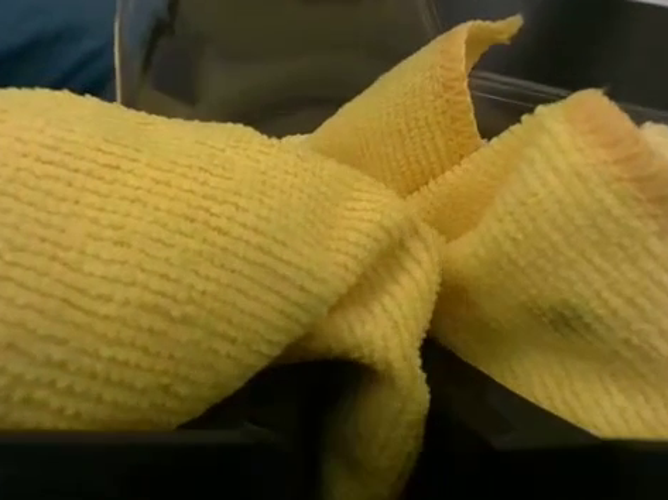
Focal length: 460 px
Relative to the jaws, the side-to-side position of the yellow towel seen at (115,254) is thirty-four millimetres to the left.
